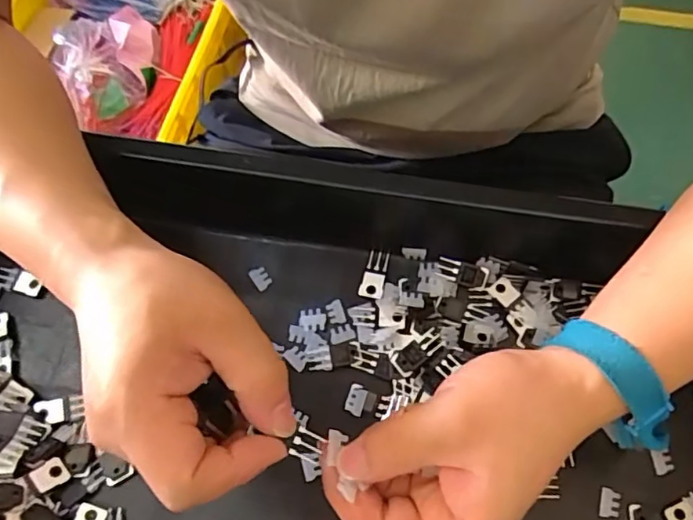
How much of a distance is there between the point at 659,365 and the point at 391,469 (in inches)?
5.00

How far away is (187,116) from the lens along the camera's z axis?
1176mm

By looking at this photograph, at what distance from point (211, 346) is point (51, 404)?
18.9cm

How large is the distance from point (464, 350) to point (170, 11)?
1.272 metres

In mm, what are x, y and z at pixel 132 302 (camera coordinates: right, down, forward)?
(-87, 18, 239)

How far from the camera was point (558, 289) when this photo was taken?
371mm

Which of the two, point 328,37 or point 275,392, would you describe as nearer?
point 275,392

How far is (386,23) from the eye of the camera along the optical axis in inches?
13.16

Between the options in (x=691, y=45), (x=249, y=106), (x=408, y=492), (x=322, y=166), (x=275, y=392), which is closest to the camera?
(x=275, y=392)

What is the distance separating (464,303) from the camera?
37.3cm

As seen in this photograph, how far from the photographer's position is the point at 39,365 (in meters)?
0.376

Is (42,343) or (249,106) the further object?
(249,106)

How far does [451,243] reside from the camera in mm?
385

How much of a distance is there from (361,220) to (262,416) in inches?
7.95

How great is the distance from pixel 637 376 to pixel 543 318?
11.9 cm

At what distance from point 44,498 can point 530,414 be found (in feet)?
0.906

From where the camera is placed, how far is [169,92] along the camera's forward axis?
1.293 meters

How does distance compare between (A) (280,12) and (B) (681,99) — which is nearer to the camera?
(A) (280,12)

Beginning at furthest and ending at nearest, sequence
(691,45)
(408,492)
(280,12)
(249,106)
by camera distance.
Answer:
1. (691,45)
2. (249,106)
3. (280,12)
4. (408,492)

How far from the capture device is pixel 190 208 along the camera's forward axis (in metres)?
0.409

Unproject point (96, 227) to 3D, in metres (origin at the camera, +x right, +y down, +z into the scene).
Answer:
(-0.110, -0.014, 0.266)

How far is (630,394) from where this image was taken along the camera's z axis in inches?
9.49

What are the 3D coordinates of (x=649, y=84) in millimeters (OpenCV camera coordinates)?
(766, -441, 1434)
